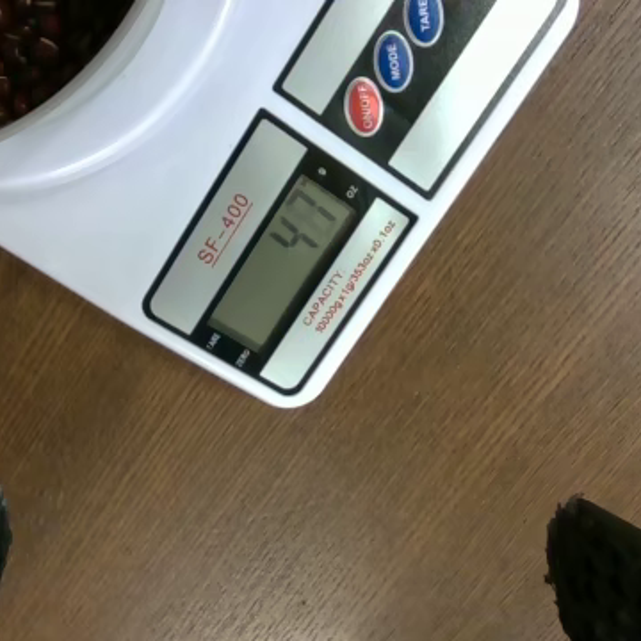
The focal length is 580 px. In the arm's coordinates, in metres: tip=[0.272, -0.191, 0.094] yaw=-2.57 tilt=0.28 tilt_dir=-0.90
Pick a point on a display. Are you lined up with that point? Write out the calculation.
Display: pixel (294, 246)
Where the gripper would land: (295, 380)
Error right in the picture ≈ 0.000 m
Error up in the picture ≈ 0.042 m
Picture right, in the arm's axes = (cos(yaw), sin(yaw)) = (cos(-2.57), sin(-2.57)) = (-0.841, -0.541)
Picture up, in the arm's axes = (-sin(yaw), cos(yaw)) = (0.541, -0.841)
Move = error right * picture right + error up * picture up = 0.000 * (-0.841, -0.541) + 0.042 * (0.541, -0.841) = (0.023, -0.035) m
Goal = tip + move = (0.272, -0.191) + (0.023, -0.035) = (0.295, -0.226) m
Length of the move = sqrt(0.023^2 + (-0.035)^2) = 0.042 m
Lined up (within 0.02 m)? 0.042 >= 0.02, so no
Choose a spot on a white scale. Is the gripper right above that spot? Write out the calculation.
White scale: pixel (230, 196)
Where the gripper would land: (295, 380)
Error right in the picture ≈ -0.019 m
Error up in the picture ≈ 0.056 m
Picture right, in the arm's axes = (cos(yaw), sin(yaw)) = (cos(-2.57), sin(-2.57)) = (-0.841, -0.541)
Picture up, in the arm's axes = (-sin(yaw), cos(yaw)) = (0.541, -0.841)
Move = error right * picture right + error up * picture up = -0.019 * (-0.841, -0.541) + 0.056 * (0.541, -0.841) = (0.046, -0.037) m
Goal = tip + move = (0.272, -0.191) + (0.046, -0.037) = (0.318, -0.228) m
Length of the move = sqrt(0.046^2 + (-0.037)^2) = 0.059 m
Lined up (within 0.02 m)? 0.059 >= 0.02, so no
